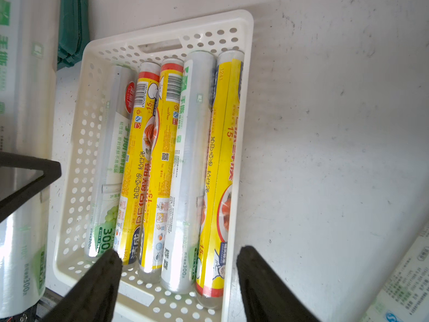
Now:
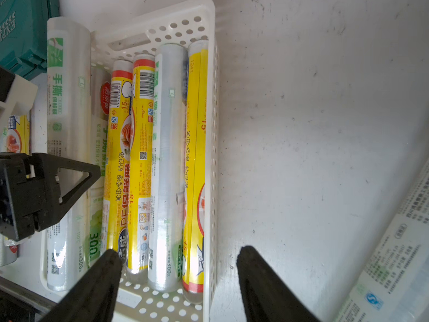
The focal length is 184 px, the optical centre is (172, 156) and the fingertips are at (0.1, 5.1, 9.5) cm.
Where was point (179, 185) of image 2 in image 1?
[199, 188]
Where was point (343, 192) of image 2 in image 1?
[363, 210]
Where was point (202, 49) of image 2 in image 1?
[233, 59]
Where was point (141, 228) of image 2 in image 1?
[157, 227]
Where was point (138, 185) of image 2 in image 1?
[158, 185]
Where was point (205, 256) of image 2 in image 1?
[226, 263]
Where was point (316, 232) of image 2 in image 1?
[334, 247]
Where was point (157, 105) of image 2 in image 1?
[184, 108]
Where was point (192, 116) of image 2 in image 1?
[218, 122]
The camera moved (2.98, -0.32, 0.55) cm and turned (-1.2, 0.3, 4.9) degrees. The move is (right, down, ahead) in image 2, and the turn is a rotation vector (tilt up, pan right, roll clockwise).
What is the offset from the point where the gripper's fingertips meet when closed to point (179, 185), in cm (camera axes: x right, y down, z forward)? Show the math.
Same point in image 1: (199, 188)
Lens distortion: small
Corrected for the turn = (199, 188) rotated by (1.2, -0.3, -4.9) degrees = (200, 182)
Disparity in x = 200 − 179 = 21 px
Pixels from centre = 200 − 172 = 28 px
Depth = (focal length × move right − pixels from centre × move ahead) ÷ disparity = (184 × 2.98 − 28 × 0.55) ÷ 21 = (548.32 − 15.4) ÷ 21 = 532.92 ÷ 21 = 25.4 cm
Right of the camera ≈ 0.9 cm
Down from the camera ≈ 3.7 cm
From the fingertips = (right, down, depth) − fingertips = (0.9, 3.7, 25.4) − (0.1, 5.1, 9.5) = (0.8, -1.4, 15.9) cm
Between the fingers? no
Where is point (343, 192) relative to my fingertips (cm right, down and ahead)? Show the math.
Same point in image 1: (363, 210)
Lens distortion: small
Corrected for the turn = (363, 210) rotated by (1.2, -0.3, -4.9) degrees = (364, 189)
Disparity in x = 364 − 343 = 21 px
Pixels from centre = 364 − 172 = 192 px
Depth = (focal length × move right − pixels from centre × move ahead) ÷ disparity = (184 × 2.98 − 192 × 0.55) ÷ 21 = (548.32 − 105.6) ÷ 21 = 442.72 ÷ 21 = 21.1 cm
Right of the camera ≈ 19.5 cm
Down from the camera ≈ 3.9 cm
From the fingertips = (right, down, depth) − fingertips = (19.5, 3.9, 21.1) − (0.1, 5.1, 9.5) = (19.4, -1.2, 11.6) cm
Between the fingers? no
